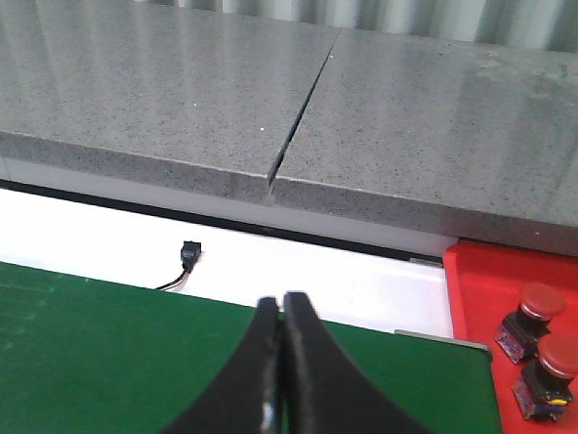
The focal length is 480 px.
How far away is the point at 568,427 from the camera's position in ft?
1.391

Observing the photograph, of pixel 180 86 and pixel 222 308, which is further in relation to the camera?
pixel 180 86

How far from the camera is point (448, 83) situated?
794 millimetres

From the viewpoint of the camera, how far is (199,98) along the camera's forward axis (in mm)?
687

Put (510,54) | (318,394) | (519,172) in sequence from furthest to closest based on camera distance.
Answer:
1. (510,54)
2. (519,172)
3. (318,394)

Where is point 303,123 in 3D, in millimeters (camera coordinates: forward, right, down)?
(646, 19, -126)

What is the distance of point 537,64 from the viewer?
90.1cm

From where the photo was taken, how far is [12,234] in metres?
0.577

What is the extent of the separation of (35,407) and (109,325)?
7.7 cm

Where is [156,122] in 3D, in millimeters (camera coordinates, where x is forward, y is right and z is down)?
(621, -173, -123)

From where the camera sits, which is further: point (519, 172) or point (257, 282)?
point (519, 172)

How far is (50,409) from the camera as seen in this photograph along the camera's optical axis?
336mm

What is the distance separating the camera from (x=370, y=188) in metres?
0.532

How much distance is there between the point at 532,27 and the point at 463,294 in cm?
68.7

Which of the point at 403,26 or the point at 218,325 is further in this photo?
the point at 403,26

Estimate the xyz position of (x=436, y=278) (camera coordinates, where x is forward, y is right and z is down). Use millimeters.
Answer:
(565, 171, 70)

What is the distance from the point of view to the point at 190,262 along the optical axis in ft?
1.799

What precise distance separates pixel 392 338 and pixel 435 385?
0.158 ft

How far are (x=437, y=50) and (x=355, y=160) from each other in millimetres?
479

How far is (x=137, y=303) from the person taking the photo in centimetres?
41.3

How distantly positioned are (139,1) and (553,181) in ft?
3.090

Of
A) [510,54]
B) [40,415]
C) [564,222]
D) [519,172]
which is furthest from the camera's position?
[510,54]

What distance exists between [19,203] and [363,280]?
451 millimetres
